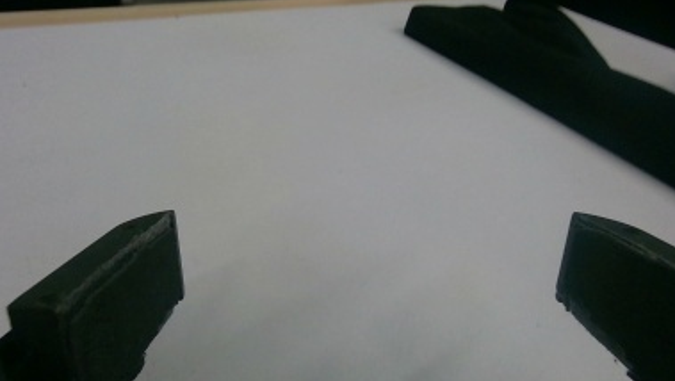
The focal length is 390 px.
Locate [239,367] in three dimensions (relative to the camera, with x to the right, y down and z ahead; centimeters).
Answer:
(-3.5, 6.2, 13.4)

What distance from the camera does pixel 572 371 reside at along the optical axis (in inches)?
6.02

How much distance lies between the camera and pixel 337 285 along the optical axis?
0.166 meters

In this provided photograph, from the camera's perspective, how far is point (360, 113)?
0.279m

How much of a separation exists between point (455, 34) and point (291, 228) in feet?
0.948

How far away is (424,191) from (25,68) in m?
0.271

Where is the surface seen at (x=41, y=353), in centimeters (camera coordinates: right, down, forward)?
(-4.2, 2.3, 5.3)

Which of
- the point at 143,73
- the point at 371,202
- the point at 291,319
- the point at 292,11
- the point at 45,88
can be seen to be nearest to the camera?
the point at 291,319

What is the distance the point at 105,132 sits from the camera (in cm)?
21.9

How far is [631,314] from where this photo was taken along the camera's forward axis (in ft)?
0.238

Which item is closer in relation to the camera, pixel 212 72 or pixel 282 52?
pixel 212 72

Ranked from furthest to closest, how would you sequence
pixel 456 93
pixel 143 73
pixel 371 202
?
1. pixel 456 93
2. pixel 143 73
3. pixel 371 202

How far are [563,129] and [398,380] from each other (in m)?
0.262

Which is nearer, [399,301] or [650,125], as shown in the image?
[399,301]

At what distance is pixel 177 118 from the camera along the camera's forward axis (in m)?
0.240

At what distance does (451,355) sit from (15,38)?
35.7cm

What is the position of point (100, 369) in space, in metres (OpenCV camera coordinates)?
(-0.037, 0.028, 0.060)

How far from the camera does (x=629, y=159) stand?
287 millimetres

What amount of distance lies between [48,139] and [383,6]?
39.9 cm

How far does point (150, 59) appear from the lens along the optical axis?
0.291 m

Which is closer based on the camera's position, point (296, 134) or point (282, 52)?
point (296, 134)

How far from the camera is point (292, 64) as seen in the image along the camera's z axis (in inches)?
12.62

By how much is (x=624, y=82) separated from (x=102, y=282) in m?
0.379
